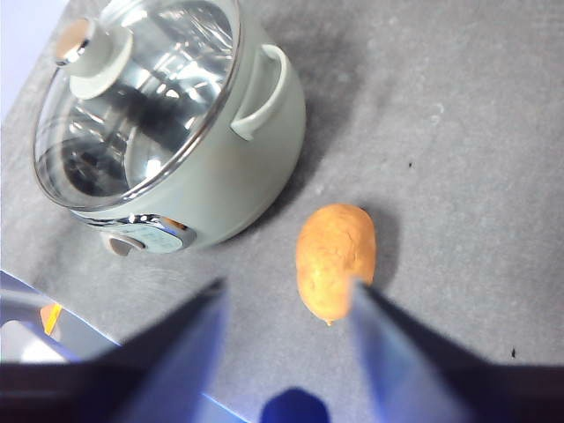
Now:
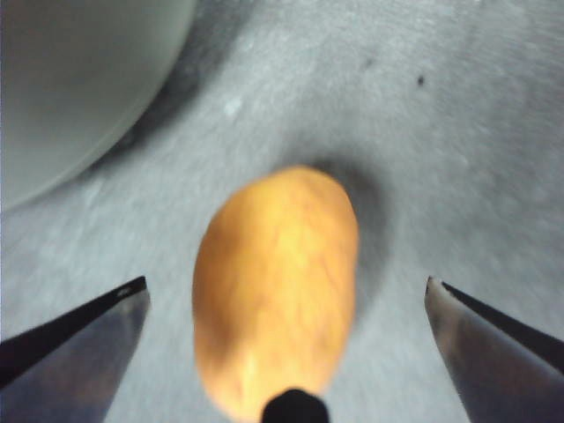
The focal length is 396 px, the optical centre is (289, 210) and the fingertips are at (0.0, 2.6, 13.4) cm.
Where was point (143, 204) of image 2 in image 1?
[278, 240]
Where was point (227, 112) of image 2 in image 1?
[317, 192]
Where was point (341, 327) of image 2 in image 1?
[357, 260]
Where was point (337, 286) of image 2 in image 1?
[354, 241]
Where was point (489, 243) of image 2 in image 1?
[454, 237]
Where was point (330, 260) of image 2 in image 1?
[350, 232]
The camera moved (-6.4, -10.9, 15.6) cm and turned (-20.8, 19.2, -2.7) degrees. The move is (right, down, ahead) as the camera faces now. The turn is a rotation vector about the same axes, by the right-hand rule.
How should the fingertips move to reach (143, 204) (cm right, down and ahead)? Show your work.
Same point in image 1: (278, 240)
Lens distortion: small
With the camera's turn undone = (278, 240) rotated by (20.8, -19.2, 2.7) degrees = (136, 84)
Disparity in y = 84 - 204 = -120 px
Pixels from centre = 84 - 210 = -126 px
Depth = (focal length * move down - pixels from centre * move ahead) / disparity = (396 * (-10.9) - (-126) * 15.6) / (-120) = (-4316.4 - (-1965.6)) / (-120) = -2350.8 / (-120) = 19.6 cm
Right of the camera = (x - centre x) * depth / focal length = (143 - 289) * 19.6 / 396 = -7.2 cm
Down from the camera = (y - centre y) * depth / focal length = (204 - 210) * 19.6 / 396 = -0.3 cm
From the fingertips = (right, down, depth) - fingertips = (-7.2, -0.3, 19.6) - (0.0, 2.6, 13.4) = (-7.2, -2.9, 6.2) cm
Would closing now pinch that exact spot? no
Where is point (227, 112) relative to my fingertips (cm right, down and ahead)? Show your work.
Same point in image 1: (317, 192)
Lens distortion: small
With the camera's turn undone = (317, 192) rotated by (20.8, -19.2, 2.7) degrees = (181, 32)
Disparity in y = 32 - 112 = -80 px
Pixels from centre = 32 - 210 = -178 px
Depth = (focal length * move down - pixels from centre * move ahead) / disparity = (396 * (-10.9) - (-178) * 15.6) / (-80) = (-4316.4 - (-2776.8)) / (-80) = -1539.6 / (-80) = 19.2 cm
Right of the camera = (x - centre x) * depth / focal length = (227 - 289) * 19.2 / 396 = -3.0 cm
Down from the camera = (y - centre y) * depth / focal length = (112 - 210) * 19.2 / 396 = -4.8 cm
From the fingertips = (right, down, depth) - fingertips = (-3.0, -4.8, 19.2) - (0.0, 2.6, 13.4) = (-3.0, -7.4, 5.8) cm
Would closing now pinch that exact spot? no
